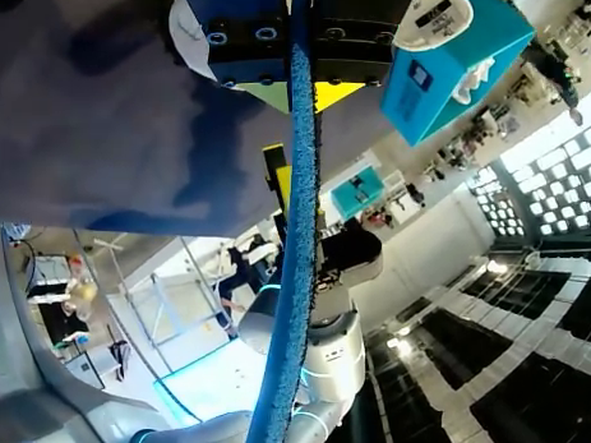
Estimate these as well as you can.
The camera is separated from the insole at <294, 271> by 0.2 ft.
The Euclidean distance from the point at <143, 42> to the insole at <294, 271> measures 0.8 ft.
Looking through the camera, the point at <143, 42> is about 0.6 ft away.
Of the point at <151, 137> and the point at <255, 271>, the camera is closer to the point at <151, 137>.
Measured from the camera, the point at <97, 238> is 5.6 ft away.
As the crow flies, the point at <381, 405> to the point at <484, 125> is 25.8 ft.
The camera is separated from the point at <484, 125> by 19.5 ft.
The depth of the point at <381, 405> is 16.6 ft.
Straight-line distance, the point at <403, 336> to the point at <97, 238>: 25.2 ft.
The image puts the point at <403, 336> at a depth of 22.6 ft.
